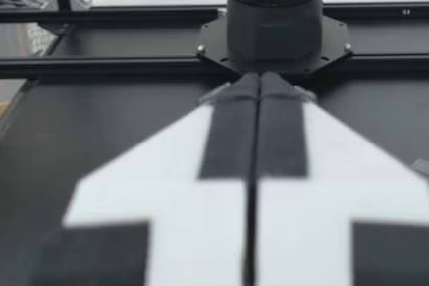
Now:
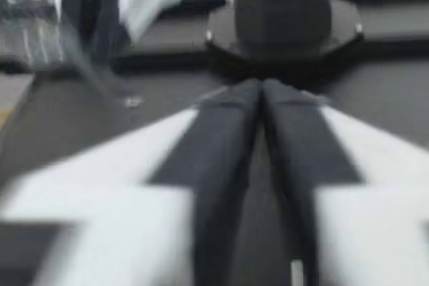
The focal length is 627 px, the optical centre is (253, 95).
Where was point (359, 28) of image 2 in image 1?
[348, 47]
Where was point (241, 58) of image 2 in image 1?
[233, 71]
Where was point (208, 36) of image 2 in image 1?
[200, 49]
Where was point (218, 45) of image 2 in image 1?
[209, 57]
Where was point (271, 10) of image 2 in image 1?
[263, 25]
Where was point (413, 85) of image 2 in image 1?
[399, 106]
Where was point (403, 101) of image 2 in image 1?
[389, 121]
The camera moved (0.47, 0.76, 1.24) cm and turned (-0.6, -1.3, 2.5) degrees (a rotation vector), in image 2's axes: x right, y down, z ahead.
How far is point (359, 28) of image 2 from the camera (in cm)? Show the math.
In image 1: (348, 47)
Lens distortion: small
With the camera's turn undone = (348, 47) rotated by (0.6, 1.3, -2.5) degrees = (360, 36)
Shift in y = 36 - 28 = 8 px, too small to triangulate
Depth ≈ 79.5 cm
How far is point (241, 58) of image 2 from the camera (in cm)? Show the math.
In image 1: (233, 71)
Lens distortion: small
With the camera's turn undone = (233, 71) rotated by (0.6, 1.3, -2.5) degrees = (246, 65)
Shift in y = 65 - 58 = 7 px, too small to triangulate
Depth ≈ 74.4 cm
